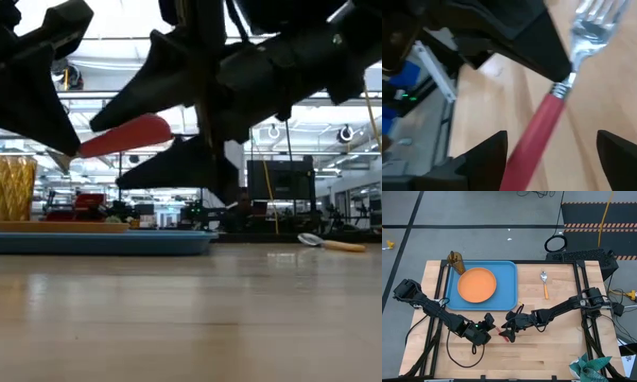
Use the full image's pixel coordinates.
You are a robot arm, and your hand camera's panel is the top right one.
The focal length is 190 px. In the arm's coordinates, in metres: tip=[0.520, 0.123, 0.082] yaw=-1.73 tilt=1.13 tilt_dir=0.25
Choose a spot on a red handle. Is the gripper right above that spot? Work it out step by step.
Red handle: pixel (538, 136)
Going straight down, the gripper lands at: (551, 137)
Offset right in the image ≈ -0.004 m
Offset up in the image ≈ -0.002 m
Image right, in the arm's axes = (cos(yaw), sin(yaw)) = (cos(-1.73), sin(-1.73)) = (-0.159, -0.987)
Image up, in the arm's axes = (-sin(yaw), cos(yaw)) = (0.987, -0.159)
Move = offset right × image right + offset up × image up = -0.004 × (-0.159, -0.987) + (-0.002) × (0.987, -0.159) = (-0.001, 0.004) m
Goal = tip + move = (0.520, 0.123) + (-0.001, 0.004) = (0.519, 0.127) m
Distance to move = √((-0.001)² + 0.004²) = 0.004 m
Lined up (within 0.02 m)? 0.004 < 0.02, so yes
